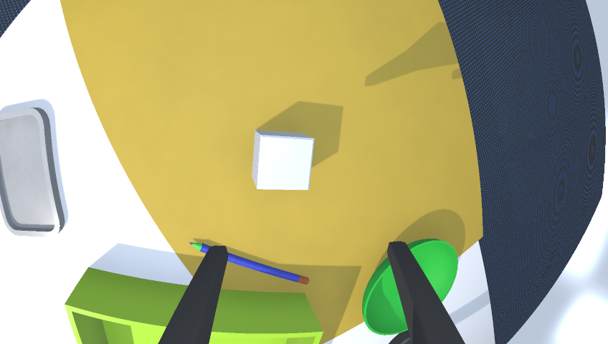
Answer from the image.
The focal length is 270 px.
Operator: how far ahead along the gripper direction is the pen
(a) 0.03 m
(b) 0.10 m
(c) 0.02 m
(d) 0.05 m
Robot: b
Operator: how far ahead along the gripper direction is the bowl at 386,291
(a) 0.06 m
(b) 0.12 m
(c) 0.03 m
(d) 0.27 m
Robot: b
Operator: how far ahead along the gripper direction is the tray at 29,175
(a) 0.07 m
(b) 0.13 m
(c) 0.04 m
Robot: a
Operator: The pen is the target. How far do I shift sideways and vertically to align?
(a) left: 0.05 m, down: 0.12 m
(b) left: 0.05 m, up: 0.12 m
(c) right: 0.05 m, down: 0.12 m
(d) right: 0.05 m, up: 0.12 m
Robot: a
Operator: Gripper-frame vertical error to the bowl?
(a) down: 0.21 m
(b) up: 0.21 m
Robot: a
